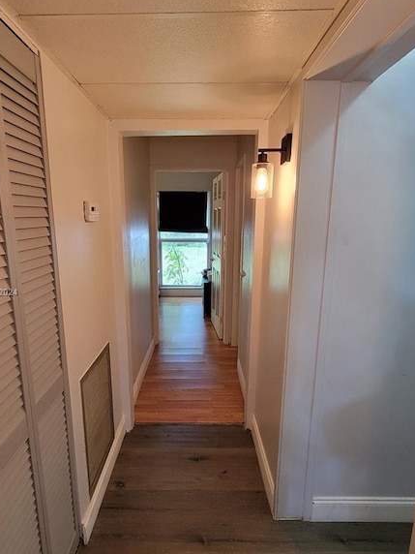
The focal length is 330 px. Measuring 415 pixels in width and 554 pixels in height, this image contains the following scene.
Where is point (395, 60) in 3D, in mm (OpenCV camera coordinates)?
(658, -752, 1197)

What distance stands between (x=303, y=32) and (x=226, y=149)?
8.39ft

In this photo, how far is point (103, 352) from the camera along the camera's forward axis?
1943 millimetres

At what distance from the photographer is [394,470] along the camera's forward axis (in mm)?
1712

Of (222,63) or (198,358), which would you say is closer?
(222,63)

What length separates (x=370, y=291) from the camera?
1532mm

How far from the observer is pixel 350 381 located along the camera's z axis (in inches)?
63.0

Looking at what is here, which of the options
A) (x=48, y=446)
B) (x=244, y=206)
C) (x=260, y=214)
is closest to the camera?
(x=48, y=446)

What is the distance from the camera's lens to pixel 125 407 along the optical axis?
2434mm

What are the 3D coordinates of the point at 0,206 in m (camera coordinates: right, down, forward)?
(-0.61, -0.20, 0.96)

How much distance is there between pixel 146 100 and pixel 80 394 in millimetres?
1562

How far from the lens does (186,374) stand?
338 cm

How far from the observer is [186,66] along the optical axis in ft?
4.43

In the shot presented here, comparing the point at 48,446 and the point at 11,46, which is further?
the point at 48,446

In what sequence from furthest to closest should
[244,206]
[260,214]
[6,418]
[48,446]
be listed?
[244,206]
[260,214]
[48,446]
[6,418]

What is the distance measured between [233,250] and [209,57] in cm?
268

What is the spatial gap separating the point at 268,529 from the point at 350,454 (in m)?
0.60

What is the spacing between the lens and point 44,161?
124cm

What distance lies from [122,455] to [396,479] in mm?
1704

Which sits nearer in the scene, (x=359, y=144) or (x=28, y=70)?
(x=28, y=70)

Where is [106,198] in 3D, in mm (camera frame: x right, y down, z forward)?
(-643, -493, 2093)

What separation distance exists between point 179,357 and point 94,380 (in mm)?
2064

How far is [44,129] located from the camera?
1.24m
